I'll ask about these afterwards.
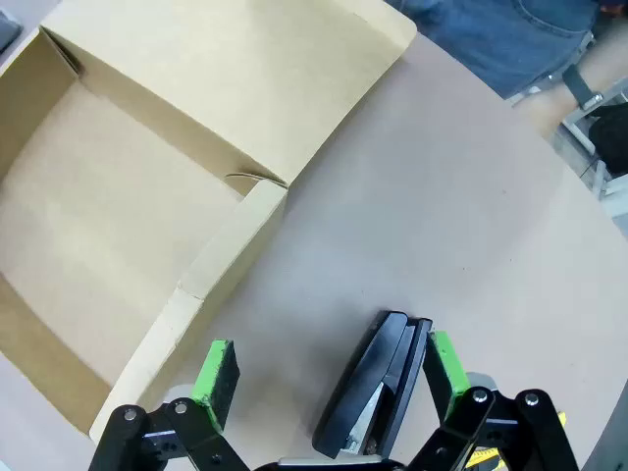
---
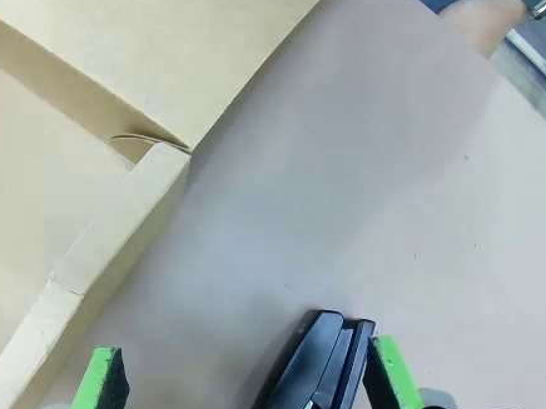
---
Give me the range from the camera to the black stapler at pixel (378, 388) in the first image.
22.6 centimeters
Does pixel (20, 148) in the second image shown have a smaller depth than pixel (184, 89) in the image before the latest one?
Nope
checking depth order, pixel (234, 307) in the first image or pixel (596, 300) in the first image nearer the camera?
Pixel (234, 307) in the first image
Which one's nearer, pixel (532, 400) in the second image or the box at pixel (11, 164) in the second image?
The box at pixel (11, 164) in the second image
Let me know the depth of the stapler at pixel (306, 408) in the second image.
22.6 centimeters
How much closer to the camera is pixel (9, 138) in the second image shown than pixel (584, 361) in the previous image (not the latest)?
3.7 centimeters
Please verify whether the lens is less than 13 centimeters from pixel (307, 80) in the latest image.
Nope
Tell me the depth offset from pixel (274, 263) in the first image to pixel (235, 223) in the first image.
-8.4 centimeters
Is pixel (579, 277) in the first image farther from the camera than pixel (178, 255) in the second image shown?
Yep
